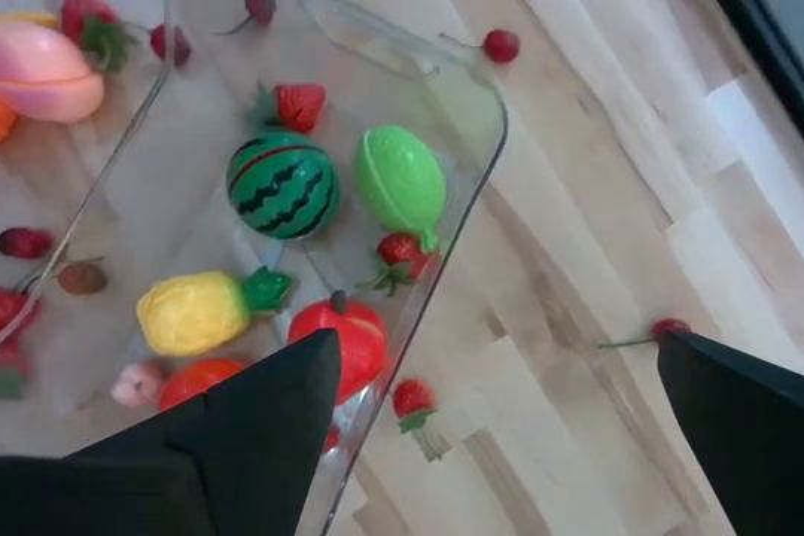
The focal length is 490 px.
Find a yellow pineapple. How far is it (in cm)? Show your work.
Pixel: (197, 310)
Edge pixels: (210, 271), (221, 345)
Apparent span = √((221 − 210)² + (345 − 271)²) = 75 px
Actual span ≈ 4.2 cm
Distance = focal length × actual span ÷ apparent span = 490 × 4.2 ÷ 75 = 27.4 cm
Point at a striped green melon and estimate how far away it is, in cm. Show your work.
Pixel: (280, 173)
Edge pixels: (257, 136), (306, 235)
Apparent span = √((306 − 257)² + (235 − 136)²) = 110 px
Actual span ≈ 6.0 cm
Distance = focal length × actual span ÷ apparent span = 490 × 6.0 ÷ 110 = 26.7 cm
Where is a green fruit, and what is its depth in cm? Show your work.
Pixel: (402, 183)
Edge pixels: (370, 129), (437, 242)
Apparent span = √((437 − 370)² + (242 − 129)²) = 131 px
Actual span ≈ 7.9 cm
Distance = focal length × actual span ÷ apparent span = 490 × 7.9 ÷ 131 = 29.5 cm
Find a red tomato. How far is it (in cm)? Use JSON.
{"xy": [210, 371], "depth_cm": 26.9}
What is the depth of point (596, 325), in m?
0.335
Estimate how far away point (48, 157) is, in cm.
30.4
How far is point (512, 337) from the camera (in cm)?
32.7
